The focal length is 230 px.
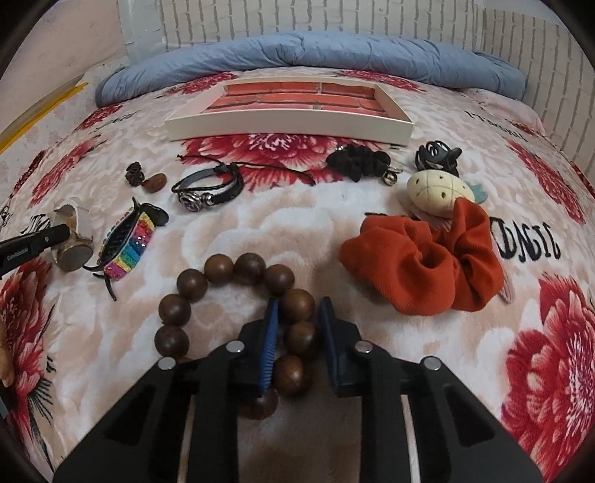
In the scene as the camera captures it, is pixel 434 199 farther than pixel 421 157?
No

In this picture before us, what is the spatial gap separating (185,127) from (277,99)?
191 millimetres

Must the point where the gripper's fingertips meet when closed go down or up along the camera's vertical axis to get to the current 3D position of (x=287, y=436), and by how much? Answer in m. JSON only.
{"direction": "down", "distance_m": 0.052}

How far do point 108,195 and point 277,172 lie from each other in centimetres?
21.9

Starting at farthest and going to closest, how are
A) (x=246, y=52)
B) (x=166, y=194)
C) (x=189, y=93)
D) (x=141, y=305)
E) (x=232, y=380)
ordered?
(x=246, y=52) → (x=189, y=93) → (x=166, y=194) → (x=141, y=305) → (x=232, y=380)

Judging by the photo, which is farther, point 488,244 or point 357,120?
point 357,120

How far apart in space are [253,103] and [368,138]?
8.92 inches

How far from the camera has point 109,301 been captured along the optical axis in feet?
0.410

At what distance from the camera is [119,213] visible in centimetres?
18.8

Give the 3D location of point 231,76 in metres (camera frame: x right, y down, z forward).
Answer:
(-0.220, -0.549, 0.582)

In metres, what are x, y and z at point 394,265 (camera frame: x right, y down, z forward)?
(0.044, 0.010, 0.098)

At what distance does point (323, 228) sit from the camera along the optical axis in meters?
0.167

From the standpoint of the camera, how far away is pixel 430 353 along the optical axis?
0.329 feet

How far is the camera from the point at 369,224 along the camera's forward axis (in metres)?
0.125

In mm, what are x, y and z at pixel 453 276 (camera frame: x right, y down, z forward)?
(73, 15, 89)

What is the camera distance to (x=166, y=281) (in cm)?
13.8

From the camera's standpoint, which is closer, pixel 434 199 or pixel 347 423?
pixel 347 423

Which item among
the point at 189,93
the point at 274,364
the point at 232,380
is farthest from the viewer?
the point at 189,93

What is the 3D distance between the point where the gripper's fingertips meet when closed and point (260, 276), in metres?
0.029

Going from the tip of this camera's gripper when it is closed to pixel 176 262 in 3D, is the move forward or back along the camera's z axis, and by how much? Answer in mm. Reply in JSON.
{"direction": "forward", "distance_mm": 19}

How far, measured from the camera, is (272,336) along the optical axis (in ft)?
0.291

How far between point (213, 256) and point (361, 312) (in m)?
0.093

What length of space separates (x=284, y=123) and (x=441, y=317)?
0.835 feet

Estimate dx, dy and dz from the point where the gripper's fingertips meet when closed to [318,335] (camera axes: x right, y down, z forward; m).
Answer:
(0.008, 0.007, -0.026)

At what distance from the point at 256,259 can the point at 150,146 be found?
0.296m

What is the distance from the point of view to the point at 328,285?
134 mm

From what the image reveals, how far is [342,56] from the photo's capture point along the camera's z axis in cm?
59.0
